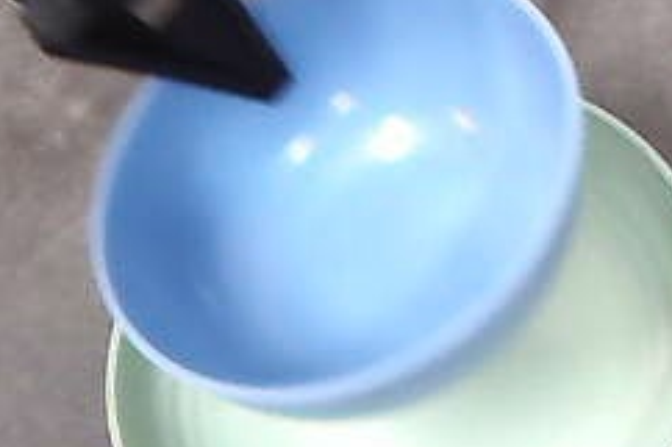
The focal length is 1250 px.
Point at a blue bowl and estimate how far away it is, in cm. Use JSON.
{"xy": [323, 248], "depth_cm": 37.6}
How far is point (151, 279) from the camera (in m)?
0.35
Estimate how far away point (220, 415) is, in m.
0.42
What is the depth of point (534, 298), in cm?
32.2
